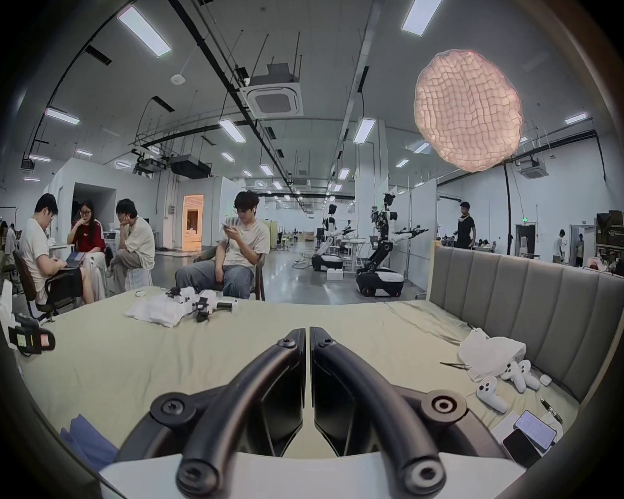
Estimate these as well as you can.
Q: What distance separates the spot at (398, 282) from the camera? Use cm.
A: The camera is 251.1 cm from the spot at (398, 282).
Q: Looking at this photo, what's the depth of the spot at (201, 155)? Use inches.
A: 239.5 in, roughly.
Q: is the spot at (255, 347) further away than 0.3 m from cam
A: Yes
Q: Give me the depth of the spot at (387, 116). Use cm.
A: Approximately 499.6 cm.
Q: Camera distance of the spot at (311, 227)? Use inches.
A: Maybe 306.5 in.
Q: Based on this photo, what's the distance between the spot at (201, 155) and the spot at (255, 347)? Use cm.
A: Around 804.2 cm, point to point.
